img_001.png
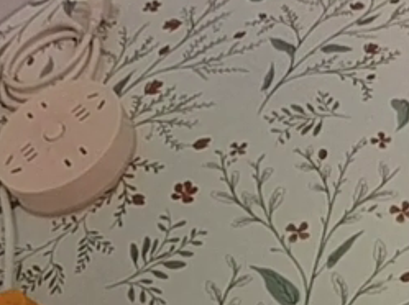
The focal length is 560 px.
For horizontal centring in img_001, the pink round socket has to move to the right.
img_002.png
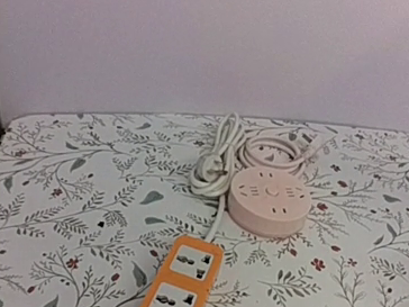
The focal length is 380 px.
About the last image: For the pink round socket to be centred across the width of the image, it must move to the left.
